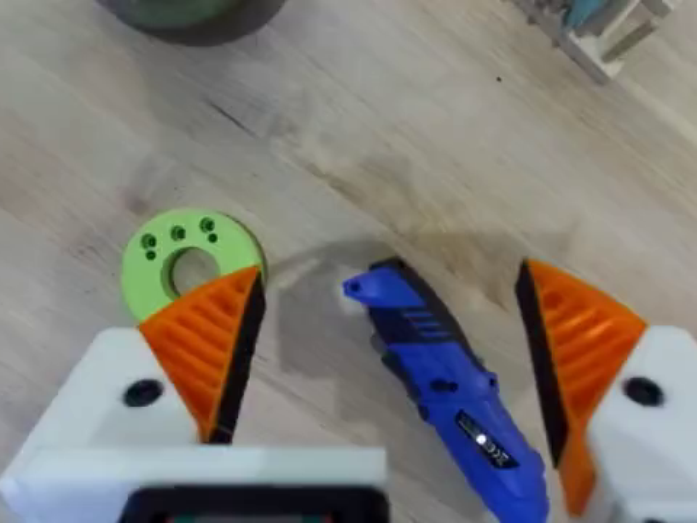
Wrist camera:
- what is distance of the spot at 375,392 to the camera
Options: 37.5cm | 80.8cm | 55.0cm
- 37.5cm
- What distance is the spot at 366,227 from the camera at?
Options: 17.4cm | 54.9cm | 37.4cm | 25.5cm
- 37.4cm
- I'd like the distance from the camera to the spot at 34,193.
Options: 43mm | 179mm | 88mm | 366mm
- 366mm
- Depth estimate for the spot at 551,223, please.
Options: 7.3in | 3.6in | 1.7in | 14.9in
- 14.9in
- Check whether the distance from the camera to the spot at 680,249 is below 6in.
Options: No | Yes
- No
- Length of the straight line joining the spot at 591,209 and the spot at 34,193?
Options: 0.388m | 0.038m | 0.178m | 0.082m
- 0.388m
